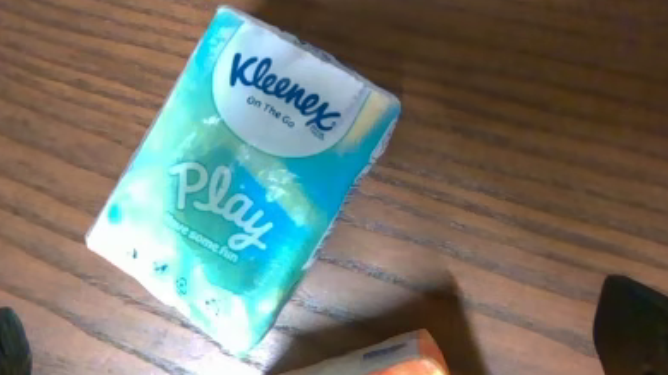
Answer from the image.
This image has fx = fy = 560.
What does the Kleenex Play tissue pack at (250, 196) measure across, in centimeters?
5.1 centimeters
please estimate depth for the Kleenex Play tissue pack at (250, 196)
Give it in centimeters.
13.3 centimeters
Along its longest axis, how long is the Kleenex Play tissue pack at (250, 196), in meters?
0.073 meters
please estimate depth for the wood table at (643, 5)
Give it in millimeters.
145 millimeters
